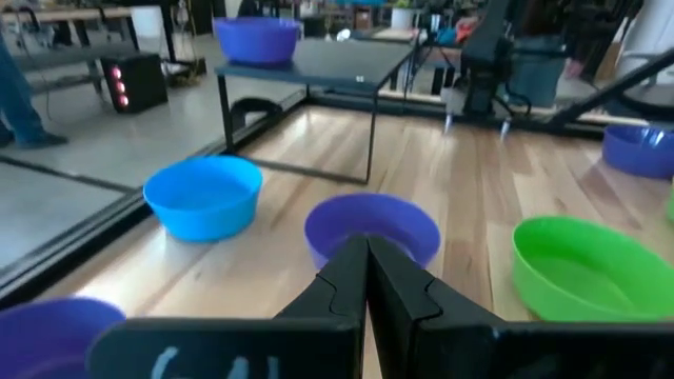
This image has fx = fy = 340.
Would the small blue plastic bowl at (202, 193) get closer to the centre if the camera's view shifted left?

Yes

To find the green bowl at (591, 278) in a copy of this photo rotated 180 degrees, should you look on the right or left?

Left

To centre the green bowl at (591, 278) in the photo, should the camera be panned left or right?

Right

